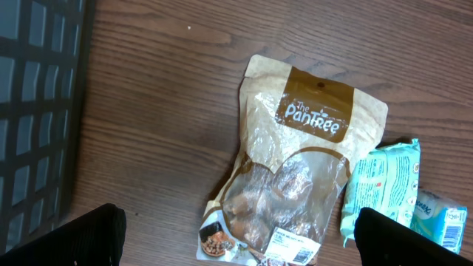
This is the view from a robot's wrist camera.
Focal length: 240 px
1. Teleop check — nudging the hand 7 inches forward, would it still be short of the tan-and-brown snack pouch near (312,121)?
no
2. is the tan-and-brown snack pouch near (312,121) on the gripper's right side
yes
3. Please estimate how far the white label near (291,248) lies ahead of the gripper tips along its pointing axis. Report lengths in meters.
about 0.100 meters
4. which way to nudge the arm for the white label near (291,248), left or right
right
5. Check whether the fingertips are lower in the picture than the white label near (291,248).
no
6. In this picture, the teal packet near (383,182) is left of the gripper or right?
right
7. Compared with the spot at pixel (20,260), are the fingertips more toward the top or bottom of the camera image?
top
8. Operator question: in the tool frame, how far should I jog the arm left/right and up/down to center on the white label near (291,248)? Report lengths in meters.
0.057 meters to the right, 0.145 meters down
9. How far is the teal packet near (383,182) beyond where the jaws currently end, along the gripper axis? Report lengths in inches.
about 5.3 inches
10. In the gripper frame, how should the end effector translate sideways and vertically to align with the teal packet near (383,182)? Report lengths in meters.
0.156 meters to the right, 0.086 meters down
